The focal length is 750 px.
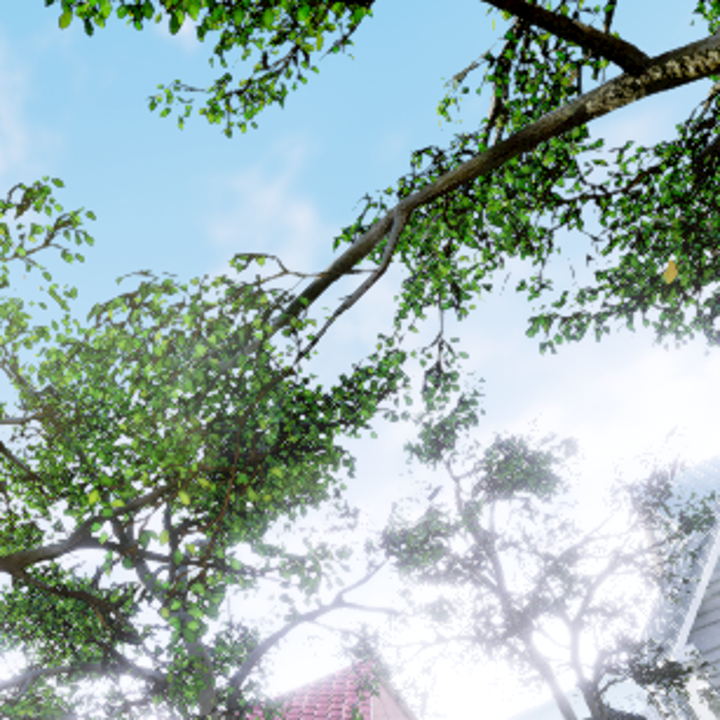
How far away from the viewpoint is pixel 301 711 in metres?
24.5

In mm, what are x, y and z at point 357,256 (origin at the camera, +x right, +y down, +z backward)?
(-93, -1055, -8513)

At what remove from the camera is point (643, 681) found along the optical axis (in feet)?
54.0

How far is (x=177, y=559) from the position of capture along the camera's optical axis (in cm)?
616

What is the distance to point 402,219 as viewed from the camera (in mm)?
8148

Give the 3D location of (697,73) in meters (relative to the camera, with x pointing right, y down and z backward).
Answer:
(2.47, -2.07, -6.34)

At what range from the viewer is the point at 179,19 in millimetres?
5877

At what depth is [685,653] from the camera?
16.0m

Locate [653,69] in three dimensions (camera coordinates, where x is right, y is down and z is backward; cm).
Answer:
(222, -219, -655)

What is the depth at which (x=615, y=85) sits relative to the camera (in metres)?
6.80

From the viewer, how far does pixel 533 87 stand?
930cm

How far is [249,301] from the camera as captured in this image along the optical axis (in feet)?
24.9
